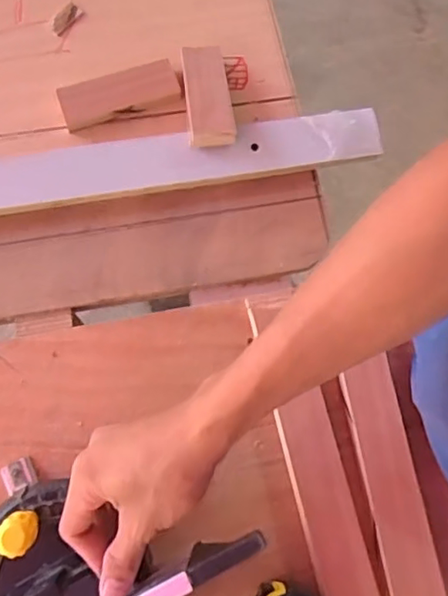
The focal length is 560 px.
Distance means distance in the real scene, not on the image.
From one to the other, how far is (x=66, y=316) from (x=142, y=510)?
0.662 feet

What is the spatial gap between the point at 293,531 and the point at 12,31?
0.565 meters

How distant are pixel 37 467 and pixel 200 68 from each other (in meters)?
0.400

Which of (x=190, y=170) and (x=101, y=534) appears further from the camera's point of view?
(x=190, y=170)

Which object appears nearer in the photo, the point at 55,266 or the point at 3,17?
the point at 55,266

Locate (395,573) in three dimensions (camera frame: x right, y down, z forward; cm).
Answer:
(13.4, 21.4, 49.2)

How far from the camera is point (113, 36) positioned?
0.581 m

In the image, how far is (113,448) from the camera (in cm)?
39.9

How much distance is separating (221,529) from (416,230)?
1.012 feet

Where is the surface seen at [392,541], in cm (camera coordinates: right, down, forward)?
(13.4, 19.2, 49.6)

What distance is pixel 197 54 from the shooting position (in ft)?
1.819

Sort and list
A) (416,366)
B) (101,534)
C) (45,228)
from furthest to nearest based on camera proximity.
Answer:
(45,228), (416,366), (101,534)

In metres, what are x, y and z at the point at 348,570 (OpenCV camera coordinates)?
(0.099, 0.215, 0.497)

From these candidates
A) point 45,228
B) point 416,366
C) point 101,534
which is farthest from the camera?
point 45,228

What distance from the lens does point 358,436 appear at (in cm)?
51.1

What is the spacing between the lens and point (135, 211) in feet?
1.773

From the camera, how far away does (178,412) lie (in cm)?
39.3

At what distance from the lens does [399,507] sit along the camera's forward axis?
502mm

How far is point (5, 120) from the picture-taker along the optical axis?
0.552 m

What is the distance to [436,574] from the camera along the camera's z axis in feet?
1.627

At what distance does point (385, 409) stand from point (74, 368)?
274 mm

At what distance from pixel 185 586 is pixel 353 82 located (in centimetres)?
130.1

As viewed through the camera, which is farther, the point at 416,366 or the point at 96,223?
the point at 96,223
